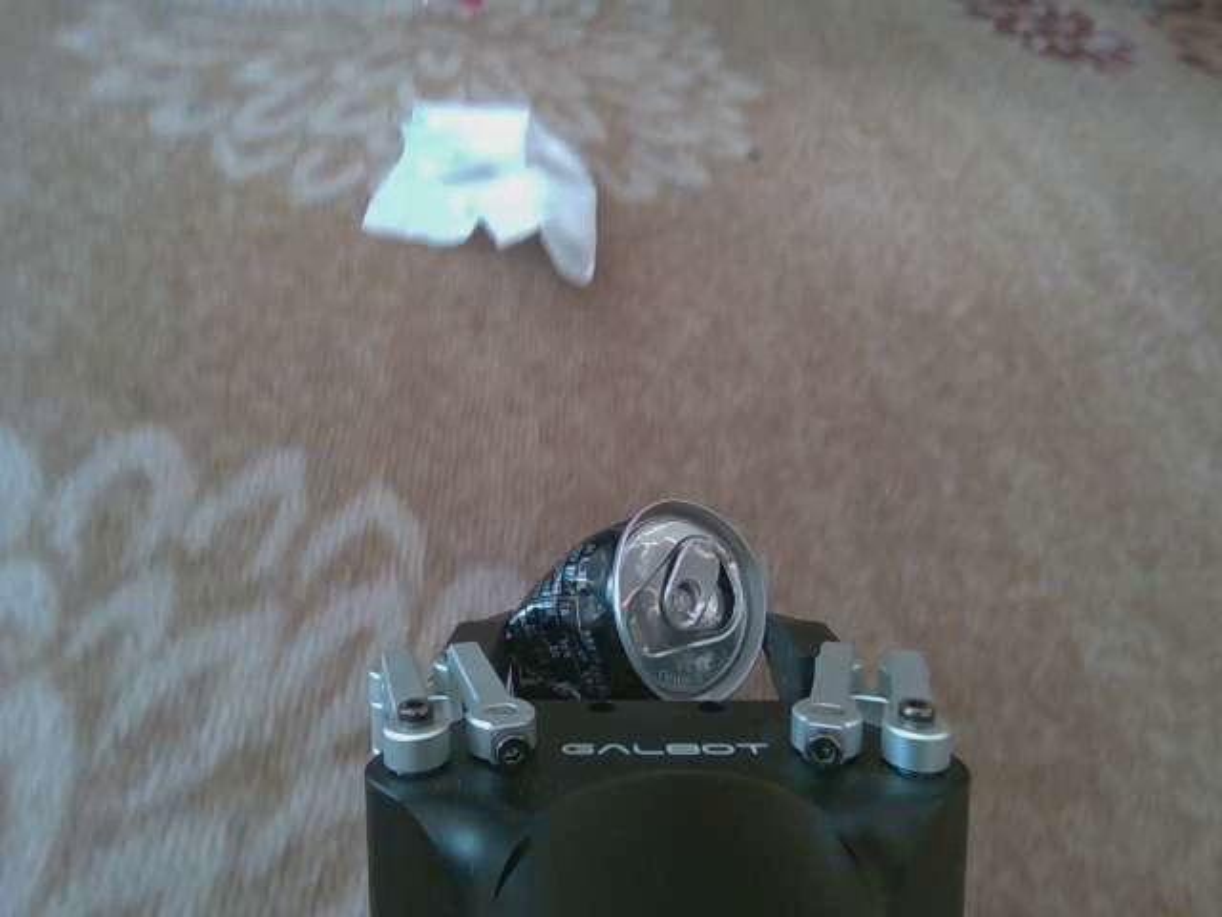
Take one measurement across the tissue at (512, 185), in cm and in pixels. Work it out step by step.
Physical size ~ 11.1 cm
Opposite edges: (402, 158), (597, 206)
Apparent size = sqrt((597 - 402)**2 + (206 - 158)**2) = 201 px
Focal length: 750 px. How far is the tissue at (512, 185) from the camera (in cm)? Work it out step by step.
Depth = focal length * physical size / apparent size = 750 * 11.1 / 201 = 41.4 cm
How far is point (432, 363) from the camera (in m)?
0.316
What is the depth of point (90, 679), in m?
0.213
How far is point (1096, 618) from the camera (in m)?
0.296
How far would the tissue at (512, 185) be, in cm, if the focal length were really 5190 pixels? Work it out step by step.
Depth = focal length * physical size / apparent size = 5190 * 11.1 / 201 = 286.6 cm
